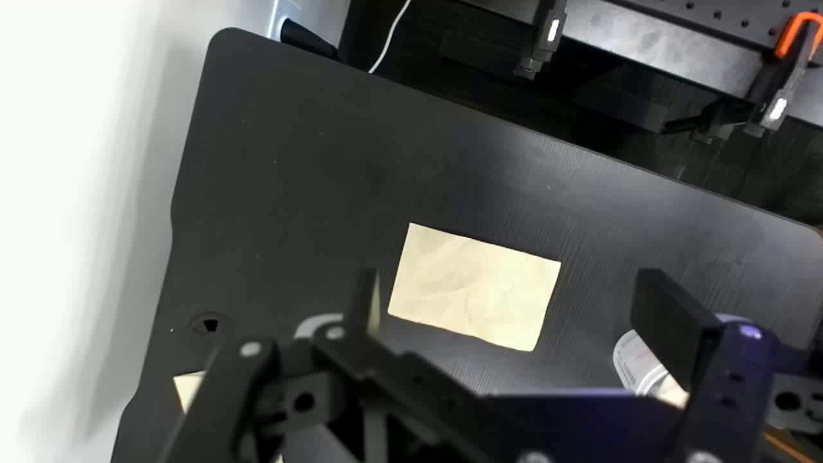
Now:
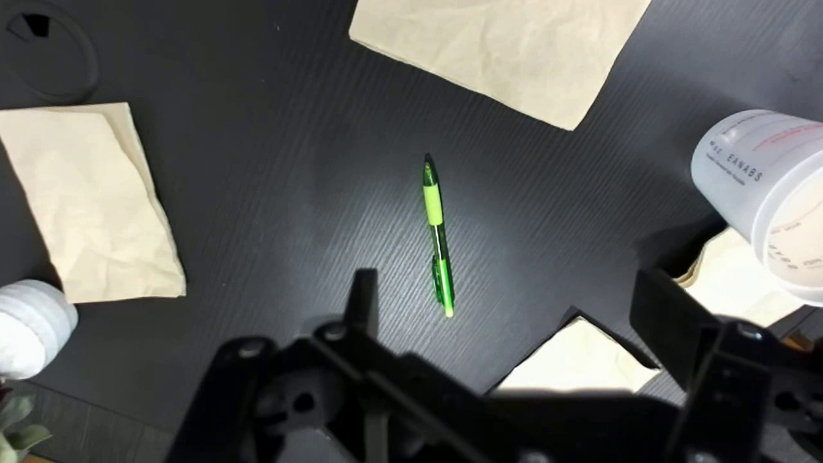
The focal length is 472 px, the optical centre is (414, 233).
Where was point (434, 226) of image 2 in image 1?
hidden
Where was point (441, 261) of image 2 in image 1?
hidden
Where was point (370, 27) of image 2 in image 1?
[399, 307]
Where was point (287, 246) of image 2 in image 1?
hidden
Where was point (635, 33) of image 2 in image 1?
[553, 293]
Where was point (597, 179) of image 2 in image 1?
[556, 378]
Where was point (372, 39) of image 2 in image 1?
[401, 313]
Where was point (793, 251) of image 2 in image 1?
hidden
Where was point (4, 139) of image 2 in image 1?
[183, 395]
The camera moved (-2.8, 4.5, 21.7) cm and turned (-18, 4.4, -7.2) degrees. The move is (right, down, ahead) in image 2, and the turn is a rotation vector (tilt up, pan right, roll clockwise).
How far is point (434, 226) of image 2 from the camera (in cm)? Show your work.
Same point in image 1: hidden, so can't triangulate
Depth ≈ 36.2 cm
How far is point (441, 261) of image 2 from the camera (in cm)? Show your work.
Same point in image 1: hidden, so can't triangulate
Depth ≈ 37.6 cm
